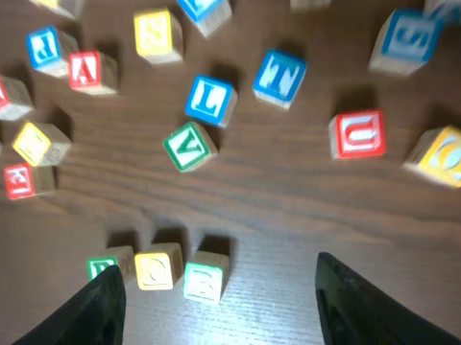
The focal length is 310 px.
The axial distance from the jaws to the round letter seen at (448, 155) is 11 cm.
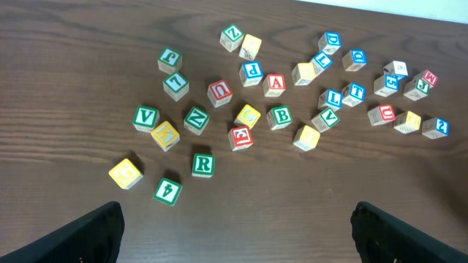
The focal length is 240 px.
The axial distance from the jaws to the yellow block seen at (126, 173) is 19 cm.
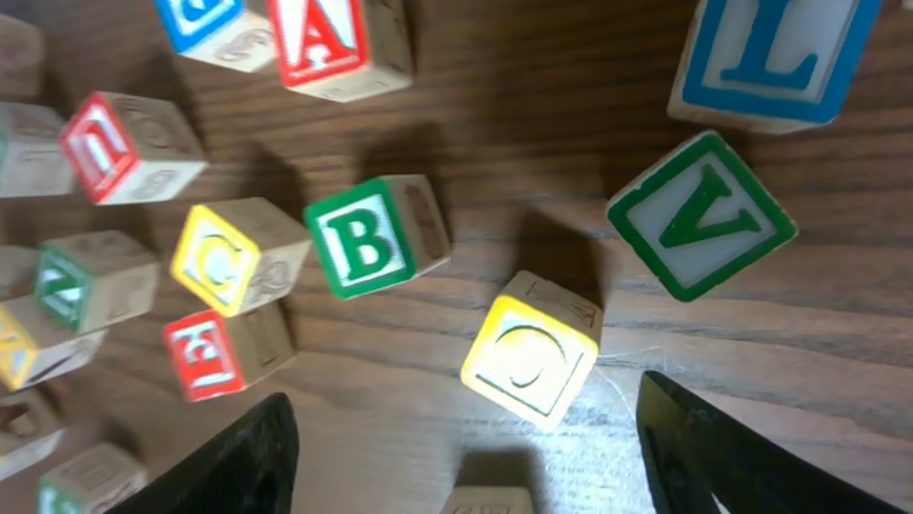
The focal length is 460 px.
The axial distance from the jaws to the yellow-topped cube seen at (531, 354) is 3 cm.
